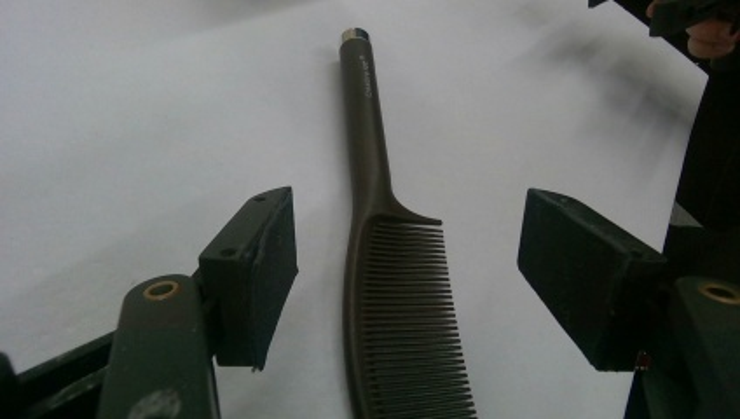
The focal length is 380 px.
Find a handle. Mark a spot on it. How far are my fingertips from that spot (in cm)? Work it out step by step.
Where the fingertips would meet: at (404, 216), depth ≈ 11.2 cm
Handle: at (374, 198), depth ≈ 16.7 cm
Forward = object depth - fingertip depth = 16.7 - 11.2 = 5.5 cm
Right of the fingertips ≈ -0.8 cm
Down from the fingertips ≈ -0.7 cm
Straight-line distance = √(forward² + right² + down²) = √(5.5² + (-0.8)² + (-0.7)²) = 5.6 cm
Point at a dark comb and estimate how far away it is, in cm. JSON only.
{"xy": [407, 374], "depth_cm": 14.5}
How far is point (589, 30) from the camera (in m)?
0.39
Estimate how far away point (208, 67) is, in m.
0.19
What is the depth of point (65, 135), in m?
0.15
